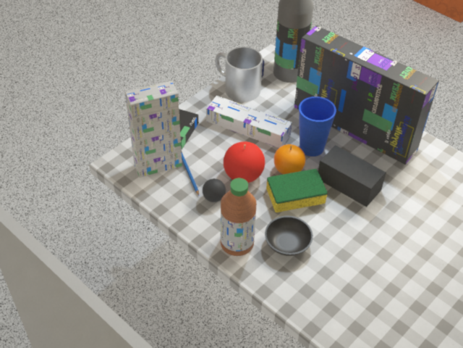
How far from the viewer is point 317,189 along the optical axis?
1320 millimetres

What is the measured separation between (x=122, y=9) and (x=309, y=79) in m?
1.726

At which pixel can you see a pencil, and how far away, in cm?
(189, 174), 137.7 cm

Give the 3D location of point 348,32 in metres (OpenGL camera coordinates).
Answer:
(0.492, 0.595, -2.876)

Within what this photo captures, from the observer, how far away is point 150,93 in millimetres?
1253

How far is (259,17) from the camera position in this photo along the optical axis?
9.646 feet

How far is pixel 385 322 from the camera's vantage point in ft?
3.813

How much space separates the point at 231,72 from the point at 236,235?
435 mm

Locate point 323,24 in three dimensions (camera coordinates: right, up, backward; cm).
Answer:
(39.0, 63.7, -291.2)

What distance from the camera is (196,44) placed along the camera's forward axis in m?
2.802

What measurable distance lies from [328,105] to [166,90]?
0.341 meters

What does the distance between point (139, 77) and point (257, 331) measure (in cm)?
118.3

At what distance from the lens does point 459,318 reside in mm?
1170

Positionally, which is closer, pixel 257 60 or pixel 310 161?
pixel 310 161

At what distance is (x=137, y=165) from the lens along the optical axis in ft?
4.473

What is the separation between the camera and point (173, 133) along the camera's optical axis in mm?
1323

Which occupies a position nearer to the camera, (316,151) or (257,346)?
(316,151)

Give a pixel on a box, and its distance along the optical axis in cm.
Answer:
(366, 93), 136.5 cm

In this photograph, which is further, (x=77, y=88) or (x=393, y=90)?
(x=77, y=88)
